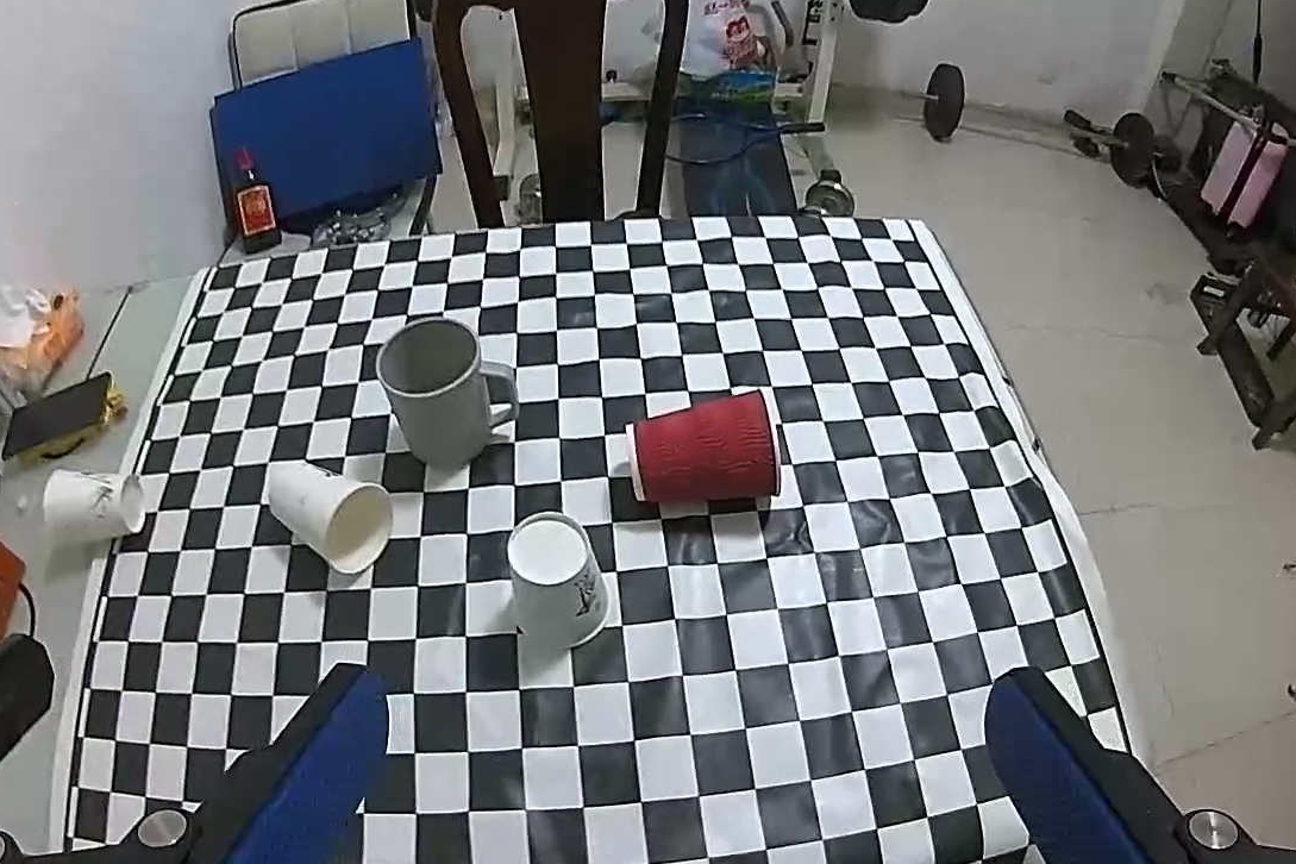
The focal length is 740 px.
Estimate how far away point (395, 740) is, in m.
0.472
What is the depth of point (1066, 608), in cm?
56.0
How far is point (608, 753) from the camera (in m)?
0.482
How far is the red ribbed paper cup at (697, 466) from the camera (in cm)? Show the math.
Actual span ≈ 8.2 cm
Endpoints: (688, 407), (704, 509)
Span in the image = √((704 - 688)² + (509 - 407)²) = 103 px
Depth = focal length · actual span / span in the image = 740 · 8.2 / 103 = 58.9 cm
